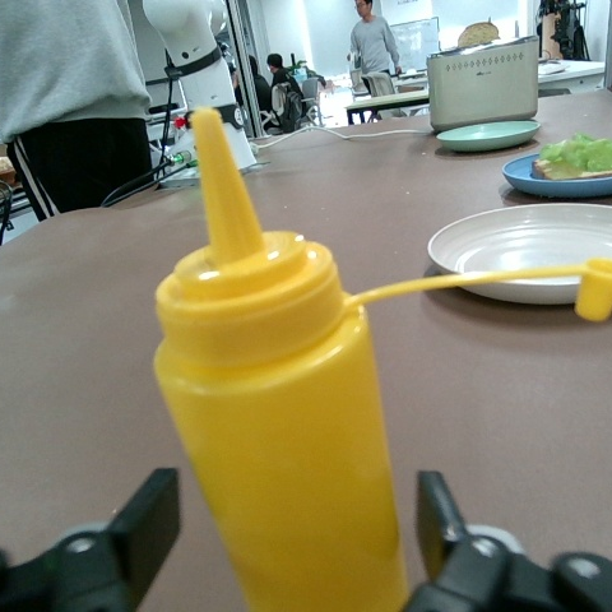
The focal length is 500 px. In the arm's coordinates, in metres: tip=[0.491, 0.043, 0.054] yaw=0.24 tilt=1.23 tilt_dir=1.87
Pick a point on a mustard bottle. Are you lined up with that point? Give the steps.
Mustard bottle: at (268, 370)
Where the gripper would land if it went straight down: (334, 602)
Offset right in the picture ≈ 0.012 m, after correcting for the viewing angle (in raw pixels, the point is left of the landing spot)
Offset up in the picture ≈ -0.044 m, after correcting for the viewing angle (in raw pixels, the point is above the landing spot)
Picture right, in the arm's axes = (cos(yaw), sin(yaw)) = (cos(0.24), sin(0.24)) = (0.971, 0.238)
Picture up, in the arm's axes = (-sin(yaw), cos(yaw)) = (-0.238, 0.971)
Move = offset right * picture right + offset up * picture up = 0.012 * (0.971, 0.238) + (-0.044) * (-0.238, 0.971) = (0.022, -0.040) m
New position = tip + move = (0.491, 0.043) + (0.022, -0.040) = (0.513, 0.003) m
Length of the move = sqrt(0.022^2 + (-0.040)^2) = 0.046 m
Lined up (within 0.02 m)? 0.046 >= 0.02, so no
